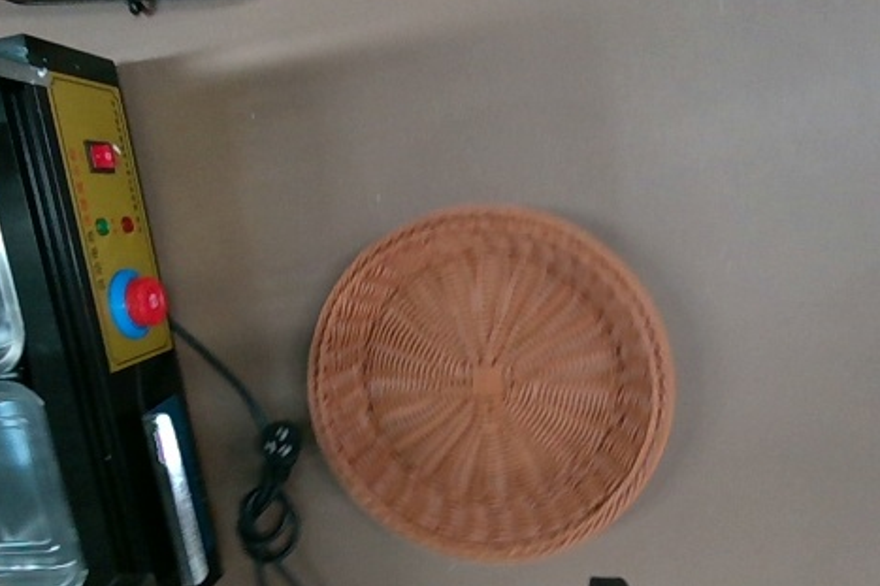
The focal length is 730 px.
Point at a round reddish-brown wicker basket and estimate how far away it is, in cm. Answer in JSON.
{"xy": [492, 372], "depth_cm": 61.8}
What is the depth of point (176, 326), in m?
0.673
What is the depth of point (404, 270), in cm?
60.4
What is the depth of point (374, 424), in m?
0.649
